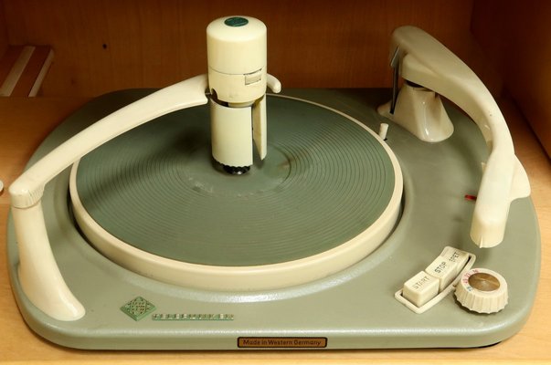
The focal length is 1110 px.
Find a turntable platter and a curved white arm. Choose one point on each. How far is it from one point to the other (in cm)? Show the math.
Turntable platter: pixel (246, 212), depth ≈ 70.6 cm
Curved white arm: pixel (53, 164), depth ≈ 62.9 cm
Difference in the image plane ≈ 11.1 cm
Depth difference = 70.6 - 62.9 = 7.7 cm
Distance = √(difference in the image plane² + depth difference²) = √(11.1² + 7.7²) = 13.5 cm
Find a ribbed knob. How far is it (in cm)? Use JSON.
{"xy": [482, 291], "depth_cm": 64.6}
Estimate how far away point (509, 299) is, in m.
0.659
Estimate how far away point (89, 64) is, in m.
0.994
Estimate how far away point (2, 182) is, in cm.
78.5
